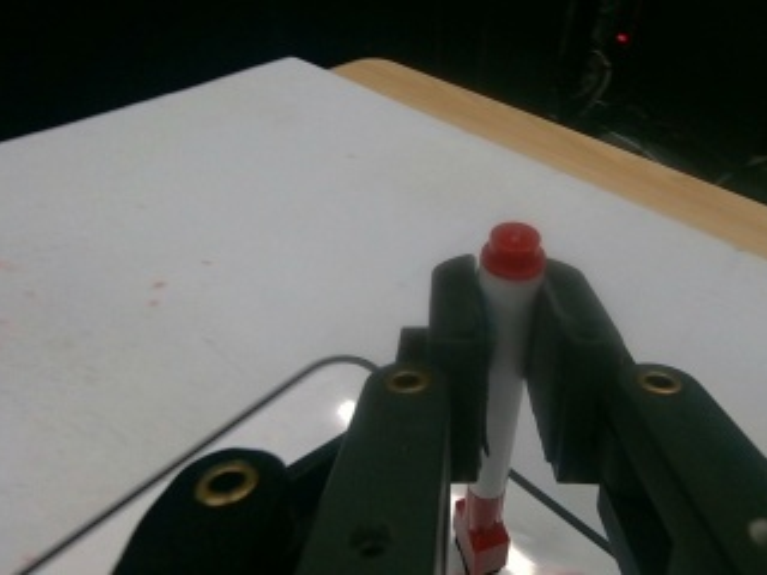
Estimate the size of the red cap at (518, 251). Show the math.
True size ≈ 1.0 cm
Endpoints: (482, 251), (542, 251)
Size in pixels = 542 - 482 = 60 px
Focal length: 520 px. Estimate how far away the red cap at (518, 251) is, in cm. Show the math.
Depth = focal length · true size / size in pixels = 520 · 1.0 / 60 = 8.7 cm
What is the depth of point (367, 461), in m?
0.057
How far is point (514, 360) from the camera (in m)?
0.098
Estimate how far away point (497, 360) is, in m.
0.098
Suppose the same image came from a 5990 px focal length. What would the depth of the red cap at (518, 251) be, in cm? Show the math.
Depth = focal length · true size / size in pixels = 5990 · 1.0 / 60 = 99.8 cm
